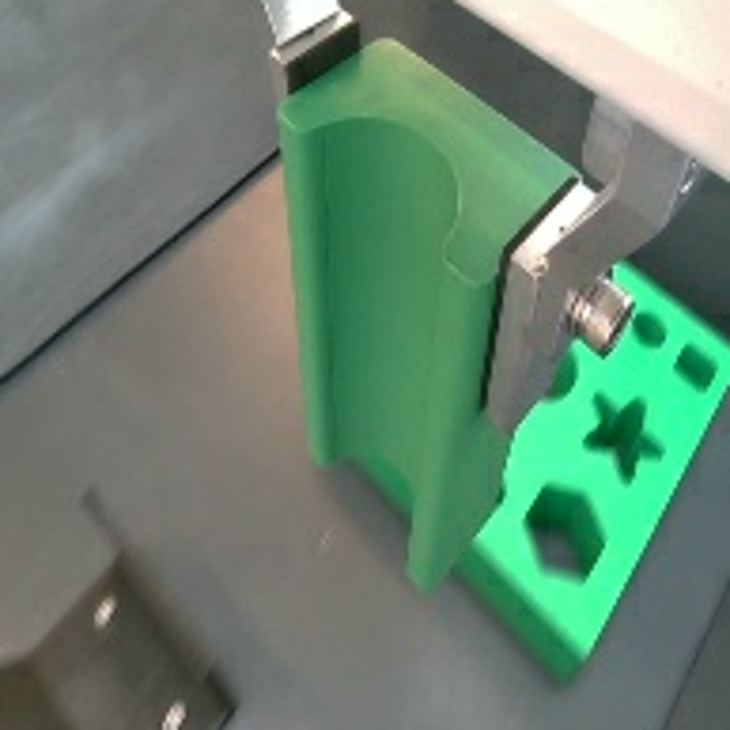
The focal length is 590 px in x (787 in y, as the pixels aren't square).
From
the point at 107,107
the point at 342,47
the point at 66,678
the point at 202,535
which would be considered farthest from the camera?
the point at 107,107

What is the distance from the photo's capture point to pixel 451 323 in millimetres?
110

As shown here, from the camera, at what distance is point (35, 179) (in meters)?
0.503

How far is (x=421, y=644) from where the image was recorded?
0.392 m

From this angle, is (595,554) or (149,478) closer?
(595,554)

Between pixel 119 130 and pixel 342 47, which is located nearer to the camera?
pixel 342 47

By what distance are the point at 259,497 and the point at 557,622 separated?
22.1cm

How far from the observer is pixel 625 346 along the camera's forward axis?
440 millimetres

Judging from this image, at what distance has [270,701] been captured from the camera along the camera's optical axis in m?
0.377

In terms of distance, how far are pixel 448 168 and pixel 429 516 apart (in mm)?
66

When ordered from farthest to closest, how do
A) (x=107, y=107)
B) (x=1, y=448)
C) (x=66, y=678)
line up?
(x=107, y=107) → (x=1, y=448) → (x=66, y=678)

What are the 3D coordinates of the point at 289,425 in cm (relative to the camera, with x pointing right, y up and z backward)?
(-5.9, -3.6, -47.0)

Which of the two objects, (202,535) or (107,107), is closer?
(202,535)

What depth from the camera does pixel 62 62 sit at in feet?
1.695

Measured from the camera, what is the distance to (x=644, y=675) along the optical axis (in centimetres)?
37.9

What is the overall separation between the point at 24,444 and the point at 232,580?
0.191m

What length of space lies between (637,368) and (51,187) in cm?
48.5

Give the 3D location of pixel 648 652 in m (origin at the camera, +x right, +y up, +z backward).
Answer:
(0.193, -0.147, -0.386)

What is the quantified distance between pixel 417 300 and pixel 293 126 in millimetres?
43

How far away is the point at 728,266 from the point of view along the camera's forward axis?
0.461 meters

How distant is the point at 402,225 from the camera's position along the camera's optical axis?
0.138 metres

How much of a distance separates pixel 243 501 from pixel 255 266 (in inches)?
6.97

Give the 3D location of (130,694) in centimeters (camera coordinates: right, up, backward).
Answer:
(-15.0, -15.8, -37.3)
